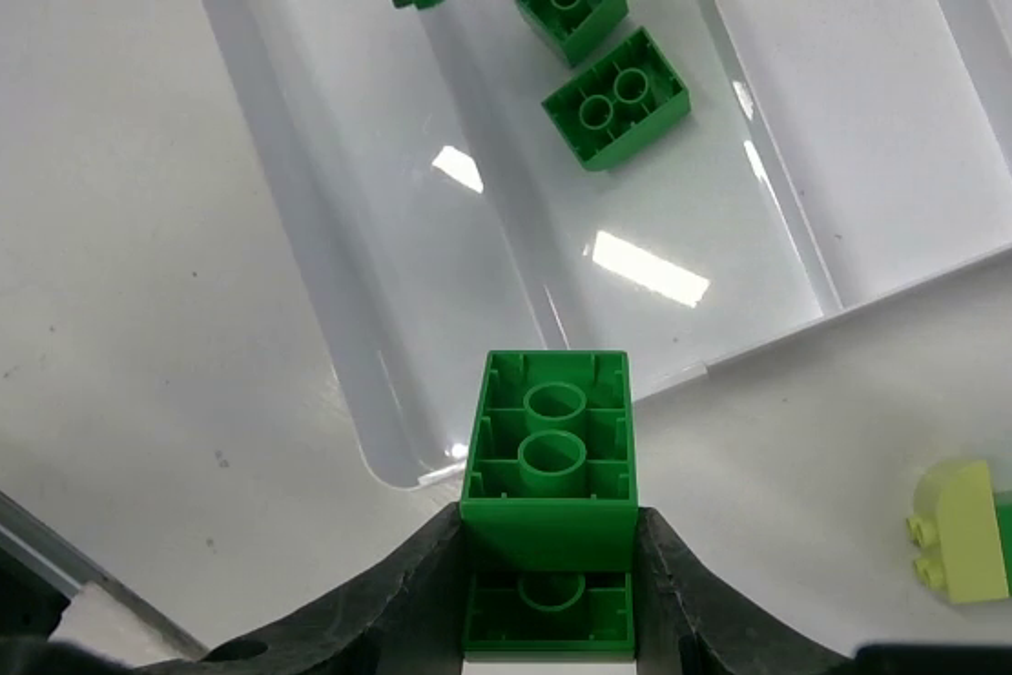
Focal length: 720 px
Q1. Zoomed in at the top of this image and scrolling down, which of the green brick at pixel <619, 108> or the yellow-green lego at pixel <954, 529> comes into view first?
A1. The green brick.

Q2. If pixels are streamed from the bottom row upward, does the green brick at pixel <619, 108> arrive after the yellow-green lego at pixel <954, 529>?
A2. Yes.

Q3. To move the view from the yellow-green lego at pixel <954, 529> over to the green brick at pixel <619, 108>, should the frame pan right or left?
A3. Left.

